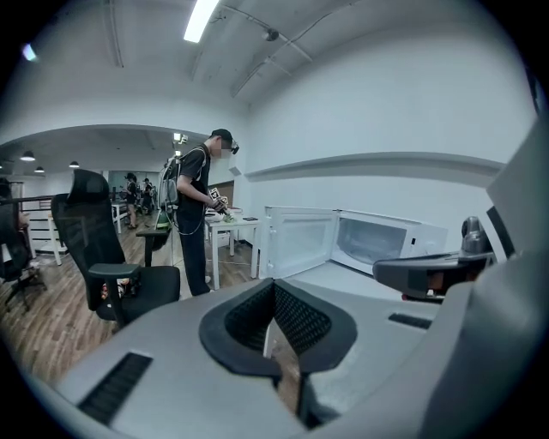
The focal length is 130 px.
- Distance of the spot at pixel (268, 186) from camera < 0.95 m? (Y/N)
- N
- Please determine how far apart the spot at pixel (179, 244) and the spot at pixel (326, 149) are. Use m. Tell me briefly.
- 2.91 m or so.
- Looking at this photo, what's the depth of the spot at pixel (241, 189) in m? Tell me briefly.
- Around 2.65 m.
